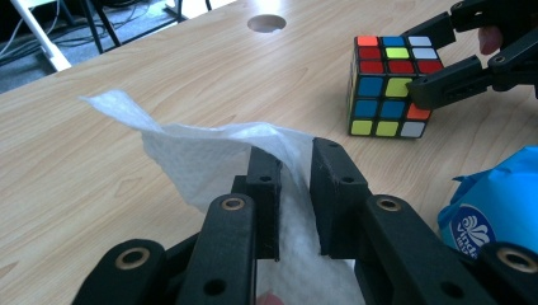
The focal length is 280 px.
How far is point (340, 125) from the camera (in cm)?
23.2
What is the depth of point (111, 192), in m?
0.195
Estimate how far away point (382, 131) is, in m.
0.212
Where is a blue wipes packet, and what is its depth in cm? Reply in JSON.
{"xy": [490, 214], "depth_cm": 12.1}
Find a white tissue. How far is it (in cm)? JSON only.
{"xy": [320, 277], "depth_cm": 7.9}
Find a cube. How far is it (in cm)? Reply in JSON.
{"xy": [395, 60], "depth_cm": 18.8}
